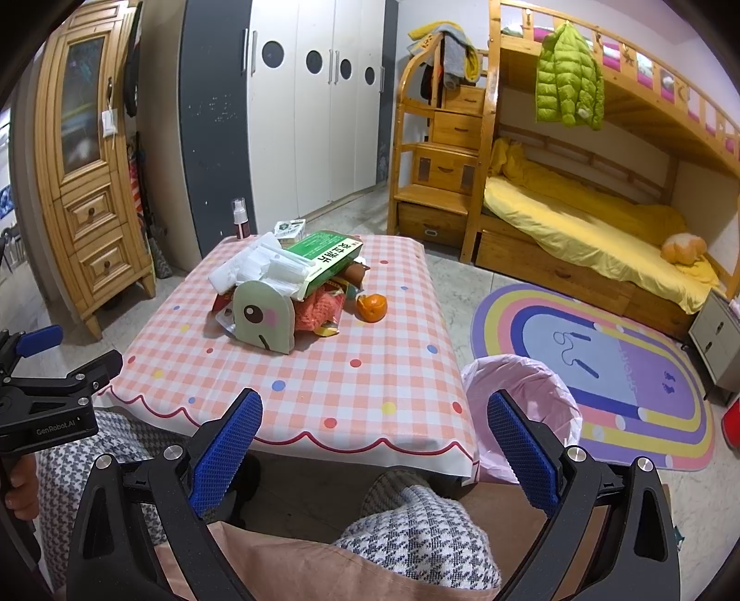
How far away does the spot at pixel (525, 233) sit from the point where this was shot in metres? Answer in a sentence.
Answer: The spot at pixel (525, 233) sits about 1.21 meters away.
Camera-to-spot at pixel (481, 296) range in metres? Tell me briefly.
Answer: Estimated at 1.22 meters.
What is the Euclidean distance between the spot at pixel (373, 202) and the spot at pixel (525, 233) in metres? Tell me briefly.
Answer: ~1.40 meters
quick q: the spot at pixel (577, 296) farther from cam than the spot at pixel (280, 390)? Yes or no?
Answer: yes
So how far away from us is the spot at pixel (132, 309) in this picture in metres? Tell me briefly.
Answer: Roughly 1.04 meters from the viewpoint.
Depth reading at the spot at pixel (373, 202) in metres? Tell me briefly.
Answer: Maybe 2.27 meters.
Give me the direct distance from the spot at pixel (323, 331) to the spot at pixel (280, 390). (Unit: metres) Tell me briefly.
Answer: About 0.10 meters apart.
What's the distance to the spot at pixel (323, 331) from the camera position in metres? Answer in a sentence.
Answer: Its depth is about 0.35 meters.
